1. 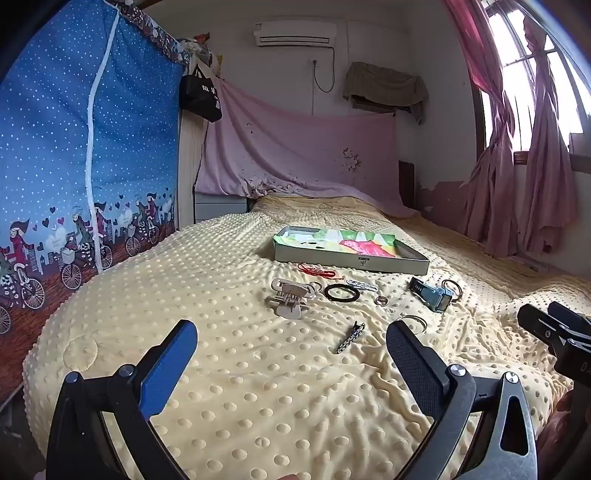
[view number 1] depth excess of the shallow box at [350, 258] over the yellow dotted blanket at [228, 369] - 0.248 m
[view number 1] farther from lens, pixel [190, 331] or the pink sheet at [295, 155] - the pink sheet at [295, 155]
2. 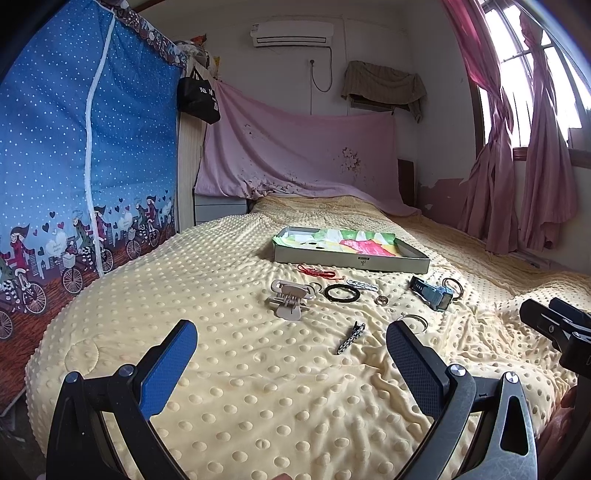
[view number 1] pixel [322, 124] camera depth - 1.773 m
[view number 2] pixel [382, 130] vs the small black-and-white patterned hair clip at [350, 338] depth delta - 1.509 m
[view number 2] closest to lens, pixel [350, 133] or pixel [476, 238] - pixel [476, 238]
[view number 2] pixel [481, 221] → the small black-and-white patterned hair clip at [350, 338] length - 1.240 m
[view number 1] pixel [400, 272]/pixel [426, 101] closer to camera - pixel [400, 272]
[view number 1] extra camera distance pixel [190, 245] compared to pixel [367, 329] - 0.208 m
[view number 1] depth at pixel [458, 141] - 1.162 m
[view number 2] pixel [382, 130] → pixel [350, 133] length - 0.317 m
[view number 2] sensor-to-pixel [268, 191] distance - 1.592 m
